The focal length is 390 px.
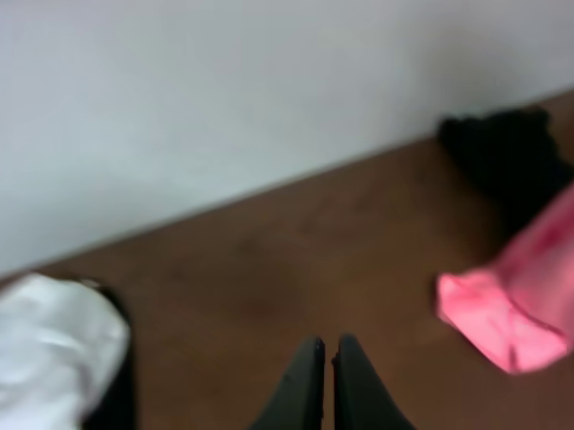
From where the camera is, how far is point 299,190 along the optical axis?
2.228ft

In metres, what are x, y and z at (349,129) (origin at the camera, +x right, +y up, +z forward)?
(0.109, 0.146, 0.657)

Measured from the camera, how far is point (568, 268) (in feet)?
1.25

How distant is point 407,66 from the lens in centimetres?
60.4

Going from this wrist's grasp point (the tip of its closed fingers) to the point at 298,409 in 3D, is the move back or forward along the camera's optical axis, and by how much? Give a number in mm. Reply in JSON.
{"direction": "back", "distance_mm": 35}

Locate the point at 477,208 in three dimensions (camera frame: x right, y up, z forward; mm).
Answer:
(328, 11, 640)

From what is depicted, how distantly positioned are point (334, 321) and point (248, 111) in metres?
0.32

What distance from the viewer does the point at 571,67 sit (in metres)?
0.79

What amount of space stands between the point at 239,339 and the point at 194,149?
0.885 ft

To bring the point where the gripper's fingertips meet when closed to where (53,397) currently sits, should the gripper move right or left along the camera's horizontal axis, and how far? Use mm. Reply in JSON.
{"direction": "left", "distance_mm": 234}

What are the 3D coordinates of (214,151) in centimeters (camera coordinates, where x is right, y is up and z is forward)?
(-10.4, 9.4, 58.0)

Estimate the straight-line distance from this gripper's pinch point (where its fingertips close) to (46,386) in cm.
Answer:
41.5

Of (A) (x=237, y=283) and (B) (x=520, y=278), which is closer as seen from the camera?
(B) (x=520, y=278)

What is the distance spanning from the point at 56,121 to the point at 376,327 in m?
0.46

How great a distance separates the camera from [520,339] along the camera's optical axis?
48.4 cm

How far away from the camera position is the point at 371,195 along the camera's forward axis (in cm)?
66.6

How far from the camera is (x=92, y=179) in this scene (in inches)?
20.99

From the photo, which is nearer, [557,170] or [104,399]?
[104,399]

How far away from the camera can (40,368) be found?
41.6cm

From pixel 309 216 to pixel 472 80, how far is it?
1.322ft

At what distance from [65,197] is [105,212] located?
0.06 metres

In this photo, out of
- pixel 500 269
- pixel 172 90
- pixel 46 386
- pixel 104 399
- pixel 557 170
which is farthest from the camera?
pixel 557 170

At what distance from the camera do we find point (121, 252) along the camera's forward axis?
61.2cm

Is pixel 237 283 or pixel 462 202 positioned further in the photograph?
pixel 462 202

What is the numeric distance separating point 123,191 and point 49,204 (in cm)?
9.0

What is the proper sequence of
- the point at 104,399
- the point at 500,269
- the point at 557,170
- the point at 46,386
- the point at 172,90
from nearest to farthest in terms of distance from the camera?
the point at 46,386 < the point at 104,399 < the point at 172,90 < the point at 500,269 < the point at 557,170

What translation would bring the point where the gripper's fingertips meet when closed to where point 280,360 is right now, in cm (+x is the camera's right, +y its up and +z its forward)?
(-1.5, -15.2, 40.4)
